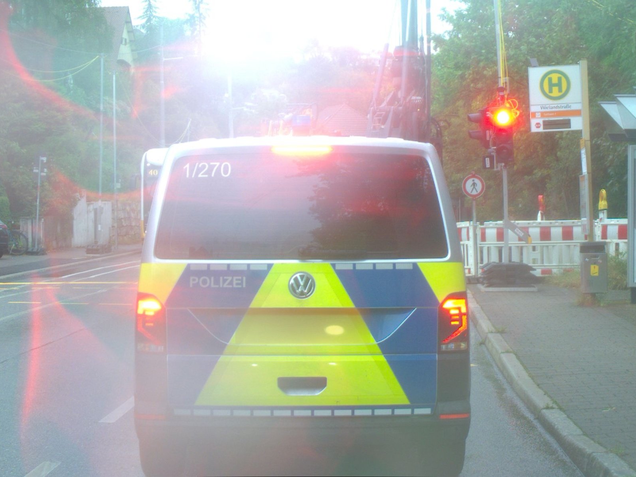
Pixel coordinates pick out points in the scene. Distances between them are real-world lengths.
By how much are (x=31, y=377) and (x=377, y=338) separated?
20.6 feet

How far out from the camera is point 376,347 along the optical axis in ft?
23.0

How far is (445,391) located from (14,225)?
1226 inches

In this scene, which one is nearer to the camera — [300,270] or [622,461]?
[300,270]

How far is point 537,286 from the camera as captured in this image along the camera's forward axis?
22.1 m

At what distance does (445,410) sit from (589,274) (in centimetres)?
1666

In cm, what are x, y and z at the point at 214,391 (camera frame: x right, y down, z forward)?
(-53, 78, 700)

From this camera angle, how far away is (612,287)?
18.8m

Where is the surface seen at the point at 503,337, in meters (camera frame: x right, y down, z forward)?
(2.08, 1.10, 15.24)

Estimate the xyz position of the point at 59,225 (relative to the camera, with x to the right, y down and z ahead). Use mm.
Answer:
(-8155, -391, 42810)

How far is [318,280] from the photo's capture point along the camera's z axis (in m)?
6.97

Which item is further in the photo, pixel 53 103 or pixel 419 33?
pixel 419 33

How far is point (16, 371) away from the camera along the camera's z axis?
42.4ft

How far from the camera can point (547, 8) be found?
3257cm

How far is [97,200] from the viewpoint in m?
48.2

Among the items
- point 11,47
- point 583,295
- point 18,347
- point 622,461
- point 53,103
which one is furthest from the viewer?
point 11,47

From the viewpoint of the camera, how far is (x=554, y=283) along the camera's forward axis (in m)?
24.0

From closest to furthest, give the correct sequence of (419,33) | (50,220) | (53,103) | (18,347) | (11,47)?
(18,347) < (50,220) < (53,103) < (11,47) < (419,33)

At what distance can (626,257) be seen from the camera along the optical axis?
22753 millimetres

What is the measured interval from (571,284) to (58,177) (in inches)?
837

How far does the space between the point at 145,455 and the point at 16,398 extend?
4.42 meters

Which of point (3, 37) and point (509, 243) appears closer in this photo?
point (509, 243)

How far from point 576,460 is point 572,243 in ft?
51.4
